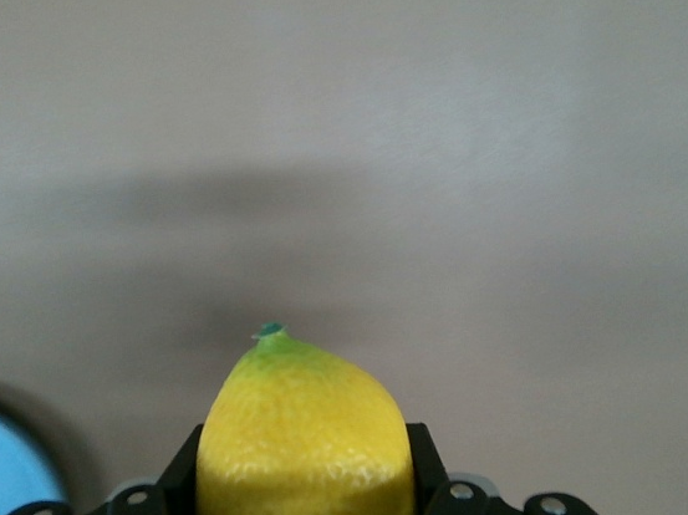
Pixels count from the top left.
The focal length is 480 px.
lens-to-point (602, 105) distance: 12 inches
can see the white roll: NO
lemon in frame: YES
